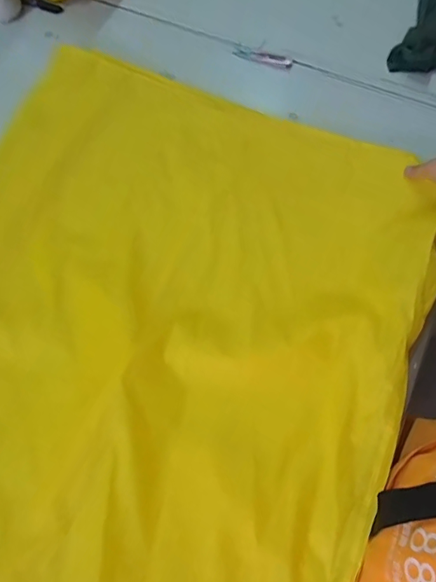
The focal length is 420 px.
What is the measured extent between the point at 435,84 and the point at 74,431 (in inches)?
29.16

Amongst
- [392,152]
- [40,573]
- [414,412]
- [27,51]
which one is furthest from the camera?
[414,412]

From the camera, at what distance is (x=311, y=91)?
70.6 centimetres

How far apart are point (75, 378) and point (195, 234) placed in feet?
0.826

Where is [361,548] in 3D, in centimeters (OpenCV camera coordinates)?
(15.3, 27.6, 41.8)

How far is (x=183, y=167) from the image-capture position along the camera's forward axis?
65.1cm

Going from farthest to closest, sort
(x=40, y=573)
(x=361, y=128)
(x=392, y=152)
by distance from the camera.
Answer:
(x=361, y=128)
(x=392, y=152)
(x=40, y=573)

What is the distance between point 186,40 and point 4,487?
2.384 ft

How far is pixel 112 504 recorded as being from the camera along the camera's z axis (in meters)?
0.432

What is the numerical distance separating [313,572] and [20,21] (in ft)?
3.166

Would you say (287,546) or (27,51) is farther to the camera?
(27,51)

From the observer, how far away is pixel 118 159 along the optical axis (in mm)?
653

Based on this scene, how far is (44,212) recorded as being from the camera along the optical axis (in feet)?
1.938

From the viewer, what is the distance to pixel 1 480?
0.453m

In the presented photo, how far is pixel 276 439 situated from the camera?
465mm

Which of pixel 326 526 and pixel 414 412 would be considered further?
pixel 414 412

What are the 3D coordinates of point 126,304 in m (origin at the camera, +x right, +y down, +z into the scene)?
(-0.118, 0.021, 0.538)

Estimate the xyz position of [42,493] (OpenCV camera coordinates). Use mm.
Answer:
(-194, 226, 444)

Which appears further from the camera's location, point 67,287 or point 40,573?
point 67,287

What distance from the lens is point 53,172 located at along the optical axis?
620 millimetres

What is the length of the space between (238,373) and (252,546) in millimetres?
189

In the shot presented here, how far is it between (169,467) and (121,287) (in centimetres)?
23.6

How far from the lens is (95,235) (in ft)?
1.926
